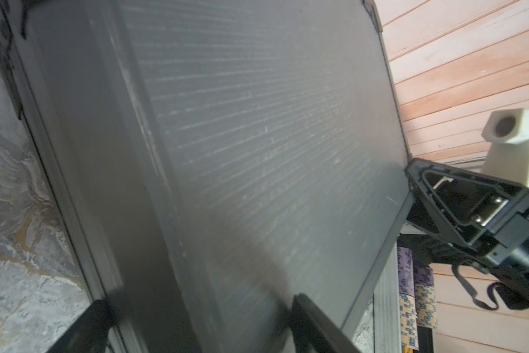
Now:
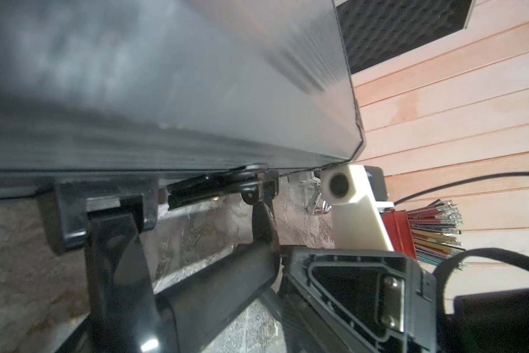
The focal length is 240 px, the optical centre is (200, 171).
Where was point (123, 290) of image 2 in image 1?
moved
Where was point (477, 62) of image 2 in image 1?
out of view
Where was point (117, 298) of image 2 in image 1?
moved
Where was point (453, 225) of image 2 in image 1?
out of view
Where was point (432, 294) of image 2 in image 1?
moved
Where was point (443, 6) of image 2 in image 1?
out of view
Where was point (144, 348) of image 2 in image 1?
out of view
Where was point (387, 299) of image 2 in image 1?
moved
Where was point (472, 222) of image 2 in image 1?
out of view
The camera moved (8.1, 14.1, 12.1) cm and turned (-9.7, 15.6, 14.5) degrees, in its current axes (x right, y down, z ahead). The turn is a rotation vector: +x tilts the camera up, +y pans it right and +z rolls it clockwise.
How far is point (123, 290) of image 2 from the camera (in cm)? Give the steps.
In image 1: it moved, so can't triangulate
Depth by eye ~ 7.1 cm
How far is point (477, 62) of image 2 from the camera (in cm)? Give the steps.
In image 1: out of view, so can't triangulate
Depth by eye ~ 52.6 cm
